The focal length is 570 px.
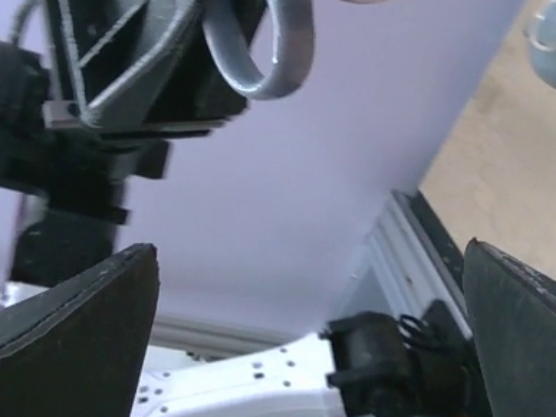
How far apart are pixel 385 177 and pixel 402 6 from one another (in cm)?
22.8

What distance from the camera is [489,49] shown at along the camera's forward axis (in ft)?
2.193

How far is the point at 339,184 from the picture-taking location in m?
0.756

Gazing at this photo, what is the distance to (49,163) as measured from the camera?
30.6 centimetres

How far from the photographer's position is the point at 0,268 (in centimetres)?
76.5

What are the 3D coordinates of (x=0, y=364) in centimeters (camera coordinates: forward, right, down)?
(7.9, -3.7, 2.1)

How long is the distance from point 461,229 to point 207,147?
32.1cm

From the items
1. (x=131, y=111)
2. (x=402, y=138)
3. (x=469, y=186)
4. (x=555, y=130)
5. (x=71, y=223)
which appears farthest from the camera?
(x=402, y=138)

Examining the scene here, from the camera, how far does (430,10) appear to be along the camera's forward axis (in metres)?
0.637

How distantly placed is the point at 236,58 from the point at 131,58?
0.059 metres

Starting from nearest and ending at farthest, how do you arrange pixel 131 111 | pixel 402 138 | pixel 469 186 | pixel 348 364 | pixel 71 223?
1. pixel 131 111
2. pixel 71 223
3. pixel 348 364
4. pixel 469 186
5. pixel 402 138

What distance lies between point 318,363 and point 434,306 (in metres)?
0.193

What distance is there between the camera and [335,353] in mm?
505

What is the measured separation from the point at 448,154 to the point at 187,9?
22.71 inches

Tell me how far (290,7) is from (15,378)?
0.335 ft

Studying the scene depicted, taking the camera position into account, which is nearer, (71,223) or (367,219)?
(71,223)

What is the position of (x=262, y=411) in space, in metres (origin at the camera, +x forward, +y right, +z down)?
(0.496, -0.013, 0.175)

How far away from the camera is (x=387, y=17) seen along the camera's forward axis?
637 millimetres

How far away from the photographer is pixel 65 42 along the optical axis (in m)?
0.233

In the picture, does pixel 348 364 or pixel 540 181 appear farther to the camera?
pixel 540 181

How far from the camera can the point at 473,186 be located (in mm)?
626

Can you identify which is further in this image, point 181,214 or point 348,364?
point 181,214

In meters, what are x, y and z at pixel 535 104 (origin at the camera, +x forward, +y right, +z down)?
(0.558, 0.264, -0.107)
